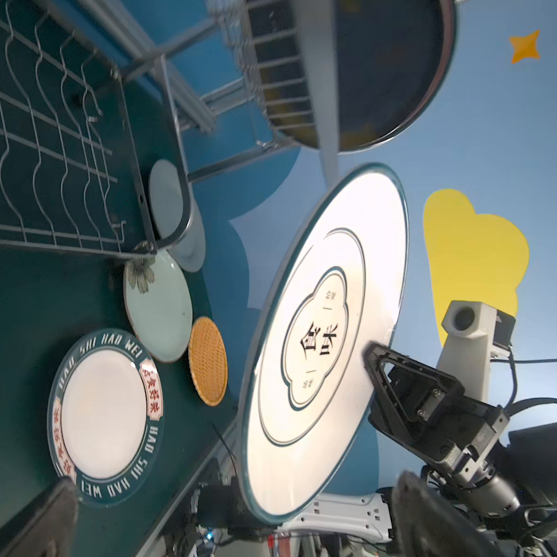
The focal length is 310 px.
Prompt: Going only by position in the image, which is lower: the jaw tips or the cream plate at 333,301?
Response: the jaw tips

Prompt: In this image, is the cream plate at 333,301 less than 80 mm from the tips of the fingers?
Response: nope

